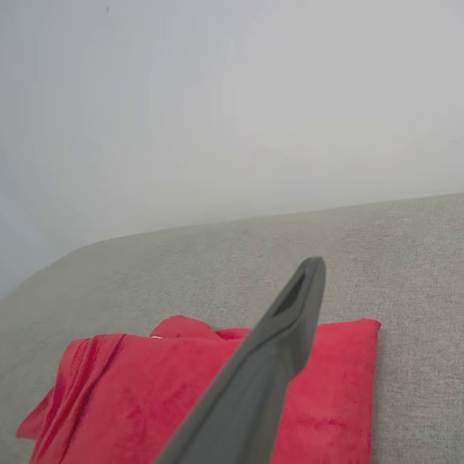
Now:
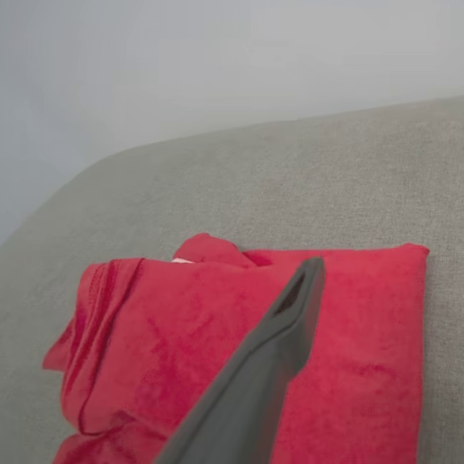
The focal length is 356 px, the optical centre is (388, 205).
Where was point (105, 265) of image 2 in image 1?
[89, 340]
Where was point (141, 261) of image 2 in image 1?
[123, 336]
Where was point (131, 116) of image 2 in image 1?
[110, 209]
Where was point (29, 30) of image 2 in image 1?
[27, 128]
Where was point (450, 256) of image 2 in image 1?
[399, 330]
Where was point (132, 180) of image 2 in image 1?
[107, 269]
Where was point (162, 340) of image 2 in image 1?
[137, 407]
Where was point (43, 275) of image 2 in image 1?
[5, 360]
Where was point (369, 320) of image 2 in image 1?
[325, 382]
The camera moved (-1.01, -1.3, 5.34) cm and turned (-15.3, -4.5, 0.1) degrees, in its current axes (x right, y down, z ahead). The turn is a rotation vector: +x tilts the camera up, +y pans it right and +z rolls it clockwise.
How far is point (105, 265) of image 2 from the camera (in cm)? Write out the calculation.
In image 1: (89, 340)
Lens distortion: too large to triangulate
Depth ≈ 22.1 cm
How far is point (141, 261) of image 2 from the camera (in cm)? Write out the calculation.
In image 1: (123, 336)
Lens distortion: too large to triangulate
Depth ≈ 22.7 cm
